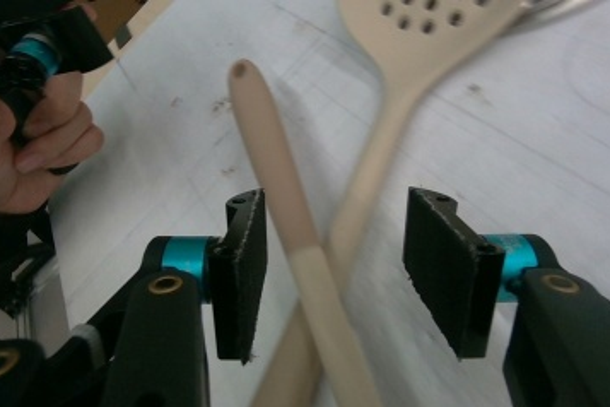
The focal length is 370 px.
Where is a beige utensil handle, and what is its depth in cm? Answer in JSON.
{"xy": [255, 108], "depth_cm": 18.7}
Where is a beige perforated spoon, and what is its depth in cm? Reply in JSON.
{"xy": [417, 36], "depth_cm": 18.3}
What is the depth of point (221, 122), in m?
0.24
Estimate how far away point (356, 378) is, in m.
0.12
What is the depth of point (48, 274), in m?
1.40
